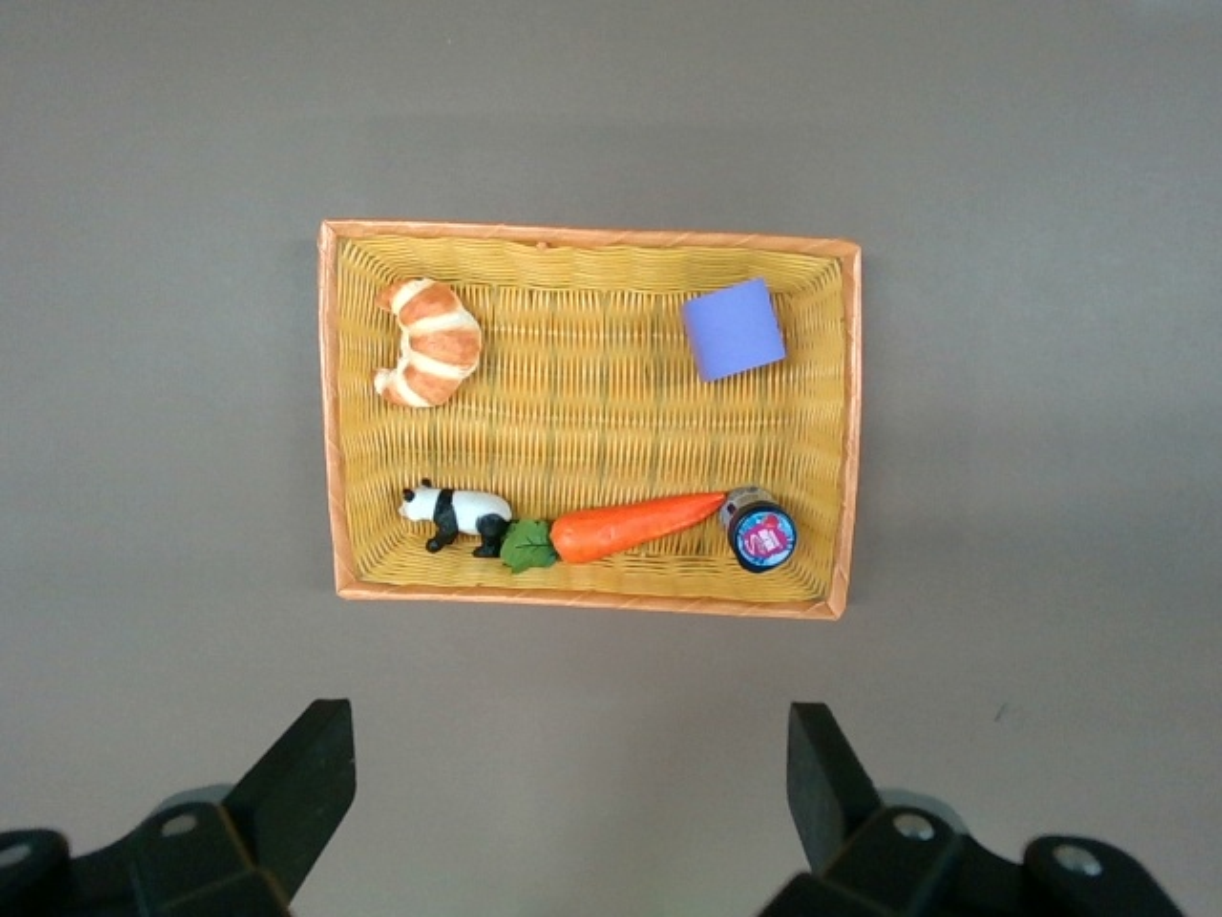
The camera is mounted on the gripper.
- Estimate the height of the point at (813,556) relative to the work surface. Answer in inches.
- 1.8 inches.
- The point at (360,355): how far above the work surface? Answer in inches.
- 1.2 inches.
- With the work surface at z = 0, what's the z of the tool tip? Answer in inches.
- 18.2 inches.
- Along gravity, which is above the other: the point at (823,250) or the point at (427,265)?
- The point at (823,250).
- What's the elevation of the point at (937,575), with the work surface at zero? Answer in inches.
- 0.0 inches.
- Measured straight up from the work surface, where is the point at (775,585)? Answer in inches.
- 1.9 inches.
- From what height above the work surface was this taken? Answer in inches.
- 24.2 inches.
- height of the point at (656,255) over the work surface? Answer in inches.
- 2.1 inches.
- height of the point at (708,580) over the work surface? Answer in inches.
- 1.6 inches.
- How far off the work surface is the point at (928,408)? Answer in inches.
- 0.0 inches.
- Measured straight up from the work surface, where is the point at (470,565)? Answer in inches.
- 1.5 inches.
